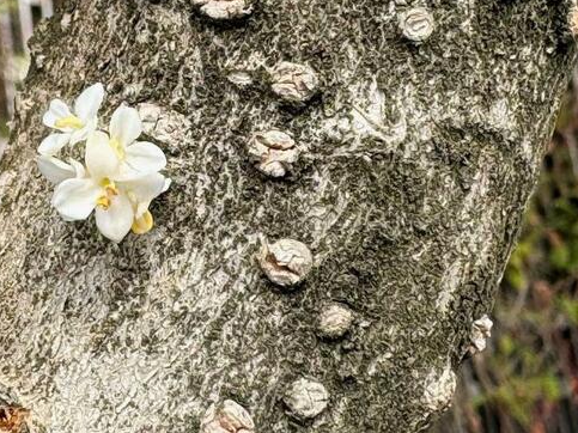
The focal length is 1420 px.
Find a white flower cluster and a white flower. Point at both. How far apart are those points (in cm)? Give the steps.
White flower cluster: at (103, 166), depth ≈ 24.5 cm
White flower: at (108, 191), depth ≈ 24.4 cm
Difference across the image ≈ 0.4 cm
Depth difference = 24.5 - 24.4 = 0.1 cm
Total distance = sqrt(difference across the image^2 + depth difference^2) = sqrt(0.4^2 + 0.1^2) = 0.4 cm
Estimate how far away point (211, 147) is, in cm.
25.0
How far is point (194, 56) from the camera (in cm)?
25.2
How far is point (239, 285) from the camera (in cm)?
24.7
